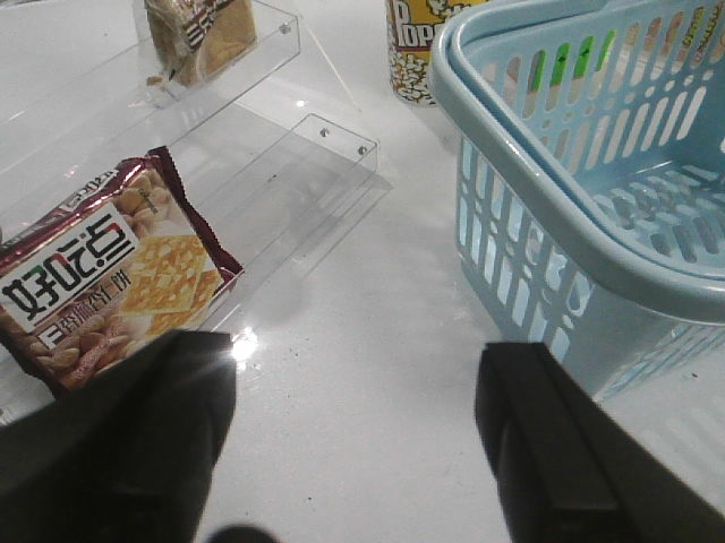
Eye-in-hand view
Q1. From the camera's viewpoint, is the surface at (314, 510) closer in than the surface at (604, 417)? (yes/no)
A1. No.

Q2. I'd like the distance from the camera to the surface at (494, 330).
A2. Around 41.2 centimetres.

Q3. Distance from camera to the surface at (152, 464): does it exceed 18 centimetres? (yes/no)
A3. No.

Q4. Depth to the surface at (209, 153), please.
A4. Around 54.3 centimetres.

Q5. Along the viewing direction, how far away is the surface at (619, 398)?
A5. Around 37.6 centimetres.

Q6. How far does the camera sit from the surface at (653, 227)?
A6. Around 45.9 centimetres.

